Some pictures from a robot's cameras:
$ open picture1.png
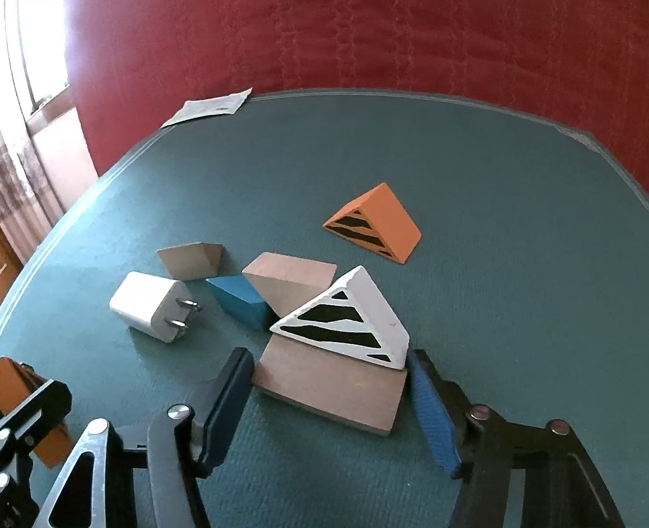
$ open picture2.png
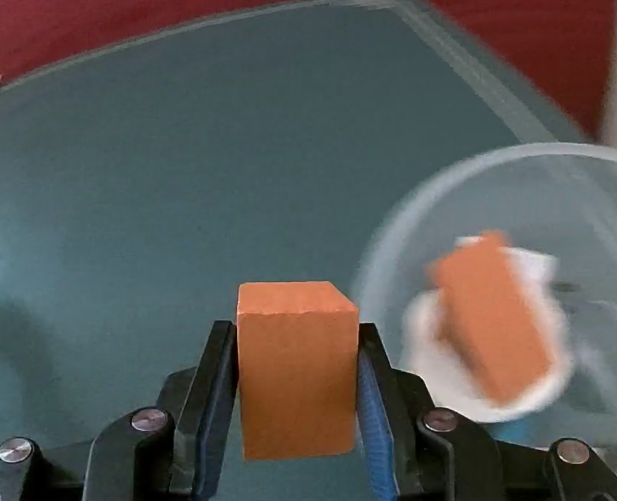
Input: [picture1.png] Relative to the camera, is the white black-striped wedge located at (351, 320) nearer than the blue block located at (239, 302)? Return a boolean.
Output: True
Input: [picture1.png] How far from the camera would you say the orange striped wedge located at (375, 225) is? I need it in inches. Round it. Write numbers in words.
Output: Six inches.
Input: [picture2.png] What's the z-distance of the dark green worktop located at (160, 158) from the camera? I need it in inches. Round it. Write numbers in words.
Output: Twelve inches.
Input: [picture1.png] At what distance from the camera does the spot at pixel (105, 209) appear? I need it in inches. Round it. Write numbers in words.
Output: Ten inches.
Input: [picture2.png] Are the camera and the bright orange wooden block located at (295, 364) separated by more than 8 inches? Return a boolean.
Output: False
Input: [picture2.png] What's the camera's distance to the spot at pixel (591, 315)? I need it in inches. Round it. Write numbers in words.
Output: Seven inches.
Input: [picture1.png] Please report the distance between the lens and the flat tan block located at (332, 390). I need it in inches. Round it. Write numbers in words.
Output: Four inches.
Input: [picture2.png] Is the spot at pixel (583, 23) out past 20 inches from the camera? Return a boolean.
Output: True
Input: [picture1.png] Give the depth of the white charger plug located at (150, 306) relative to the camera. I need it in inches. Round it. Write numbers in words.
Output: Five inches.
